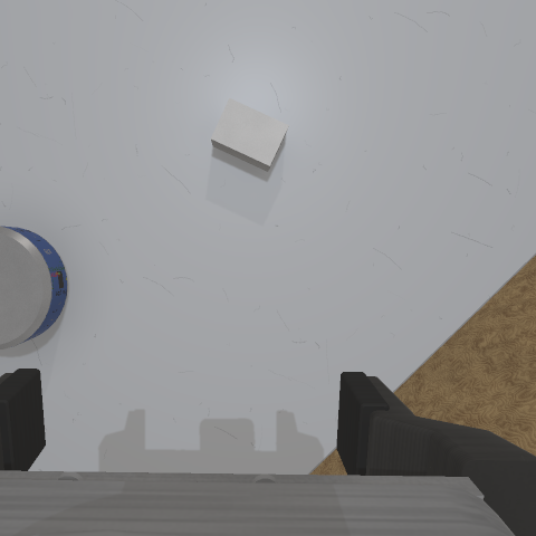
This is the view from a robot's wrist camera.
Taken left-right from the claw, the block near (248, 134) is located 2.5 cm right.
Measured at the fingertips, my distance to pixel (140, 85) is 26.0 cm.
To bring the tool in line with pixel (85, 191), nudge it left.
